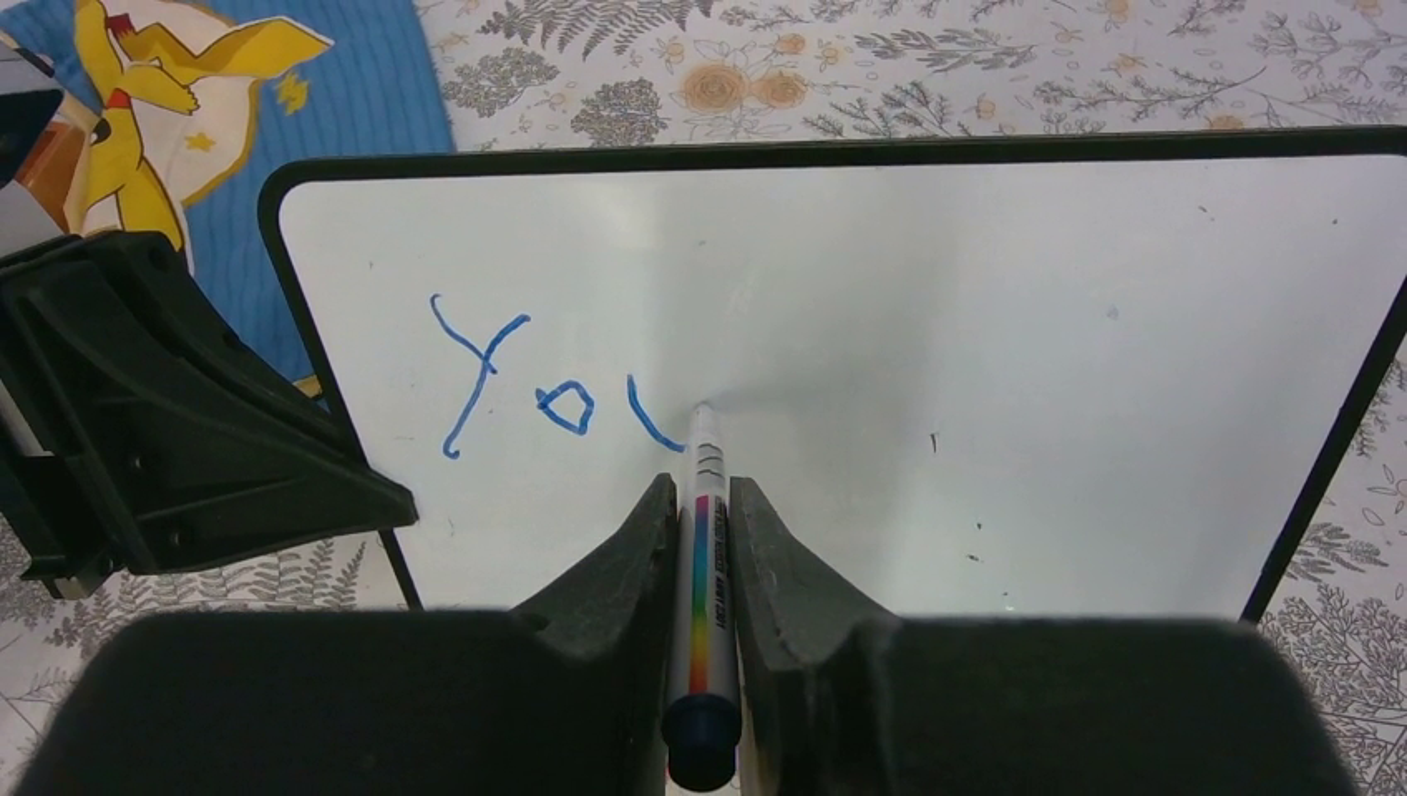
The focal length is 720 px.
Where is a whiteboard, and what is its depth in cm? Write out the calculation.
Location: (1017, 357)
Endpoints: (348, 406), (1350, 385)
Size in pixels = sqrt((1350 - 348)^2 + (406 - 385)^2) = 1002 px
Real size: about 28.7 cm
Distance from the camera = focal length * real size / size in pixels = 720 * 28.7 / 1002 = 20.6 cm
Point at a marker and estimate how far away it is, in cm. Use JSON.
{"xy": [701, 725], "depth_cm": 8.1}
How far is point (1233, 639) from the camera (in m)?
0.03
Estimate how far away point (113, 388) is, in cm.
20.6
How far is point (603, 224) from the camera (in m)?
0.19
